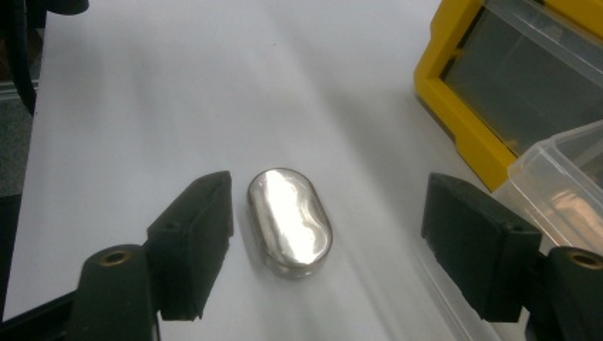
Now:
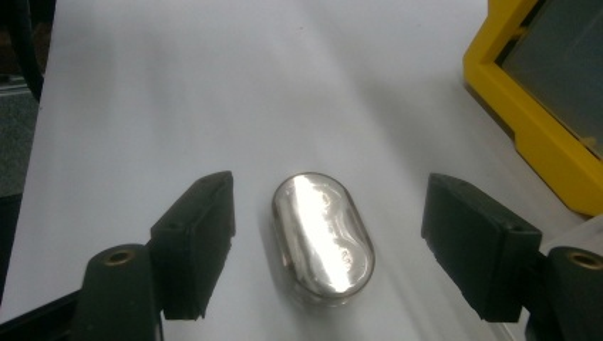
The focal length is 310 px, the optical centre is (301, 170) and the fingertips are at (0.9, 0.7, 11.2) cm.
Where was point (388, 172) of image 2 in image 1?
[349, 169]
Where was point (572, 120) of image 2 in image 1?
[498, 126]
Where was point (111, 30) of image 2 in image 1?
[100, 43]
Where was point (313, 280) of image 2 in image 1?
[281, 253]
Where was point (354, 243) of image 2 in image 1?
[316, 225]
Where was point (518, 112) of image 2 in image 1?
[457, 120]
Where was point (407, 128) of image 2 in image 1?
[366, 133]
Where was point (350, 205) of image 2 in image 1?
[314, 195]
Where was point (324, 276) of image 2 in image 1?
[290, 250]
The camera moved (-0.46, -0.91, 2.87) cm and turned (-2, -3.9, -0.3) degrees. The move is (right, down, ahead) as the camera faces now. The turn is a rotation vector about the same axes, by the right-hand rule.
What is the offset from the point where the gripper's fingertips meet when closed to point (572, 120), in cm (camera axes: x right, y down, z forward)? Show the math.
In image 1: (498, 126)
Lens distortion: small
Corrected for the turn = (498, 126) rotated by (2, 3.9, 0.3) degrees = (531, 114)
Parallax in x = 531 - 572 = -41 px
Pixels from centre = 531 - 301 = 230 px
Depth = (focal length * move right - pixels from centre * move ahead) / parallax = (310 * (-0.46) - 230 * 2.87) / (-41) = (-142.6 - 660.1) / (-41) = -802.7 / (-41) = 19.6 cm
Right of the camera: about 17.3 cm
Down from the camera: about -3.2 cm
Offset = (right, down, depth) - fingertips = (17.3, -3.2, 19.6) - (0.9, 0.7, 11.2) = (16.4, -3.9, 8.4) cm
Would the fingertips close on that exact spot? no
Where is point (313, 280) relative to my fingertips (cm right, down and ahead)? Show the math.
In image 1: (281, 253)
Lens distortion: small
Corrected for the turn = (281, 253) rotated by (2, 3.9, 0.3) degrees = (302, 241)
Parallax in y = 241 - 280 = -39 px
Pixels from centre = 241 - 170 = 71 px
Depth = (focal length * move down - pixels from centre * move ahead) / parallax = (310 * (-0.91) - 71 * 2.87) / (-39) = (-282.1 - 203.77) / (-39) = -485.87 / (-39) = 12.5 cm
Right of the camera = (x - centre x) * depth / focal length = (313 - 301) * 12.5 / 310 = 0.5 cm
Down from the camera = (y - centre y) * depth / focal length = (280 - 170) * 12.5 / 310 = 4.4 cm
Offset = (right, down, depth) - fingertips = (0.5, 4.4, 12.5) - (0.9, 0.7, 11.2) = (-0.4, 3.7, 1.3) cm
Would the fingertips close on that exact spot? no
